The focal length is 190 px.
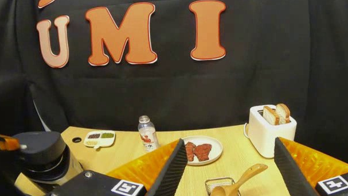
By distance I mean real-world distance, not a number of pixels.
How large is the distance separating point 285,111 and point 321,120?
0.445 meters

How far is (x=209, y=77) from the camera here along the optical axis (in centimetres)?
83.6

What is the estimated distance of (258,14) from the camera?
71.6 cm

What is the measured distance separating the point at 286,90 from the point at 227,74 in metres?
0.342

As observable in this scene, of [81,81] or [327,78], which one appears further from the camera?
[81,81]

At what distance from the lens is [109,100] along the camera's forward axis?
0.928 metres

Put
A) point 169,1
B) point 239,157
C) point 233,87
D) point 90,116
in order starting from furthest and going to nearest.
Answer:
point 90,116 → point 233,87 → point 169,1 → point 239,157

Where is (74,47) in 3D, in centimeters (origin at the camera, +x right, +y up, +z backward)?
(-54.5, 25.6, -84.0)

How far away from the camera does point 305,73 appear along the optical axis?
789 millimetres

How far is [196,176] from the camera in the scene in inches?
22.12

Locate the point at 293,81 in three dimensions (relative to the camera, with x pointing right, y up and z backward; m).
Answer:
(0.623, 0.077, -0.810)

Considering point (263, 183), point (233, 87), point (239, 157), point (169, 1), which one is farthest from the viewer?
point (233, 87)

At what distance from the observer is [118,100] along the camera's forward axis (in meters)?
0.921

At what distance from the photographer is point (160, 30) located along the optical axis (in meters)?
0.775

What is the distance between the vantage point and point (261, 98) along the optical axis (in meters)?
0.854

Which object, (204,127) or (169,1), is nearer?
(169,1)

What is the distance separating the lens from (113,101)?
92.7cm

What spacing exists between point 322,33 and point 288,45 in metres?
0.210

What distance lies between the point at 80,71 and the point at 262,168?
929mm

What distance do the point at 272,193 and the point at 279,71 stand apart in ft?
2.204

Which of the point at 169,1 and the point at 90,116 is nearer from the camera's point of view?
the point at 169,1

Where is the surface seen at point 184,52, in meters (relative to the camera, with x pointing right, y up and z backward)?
(0.046, 0.230, -0.804)

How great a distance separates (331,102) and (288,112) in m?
0.401
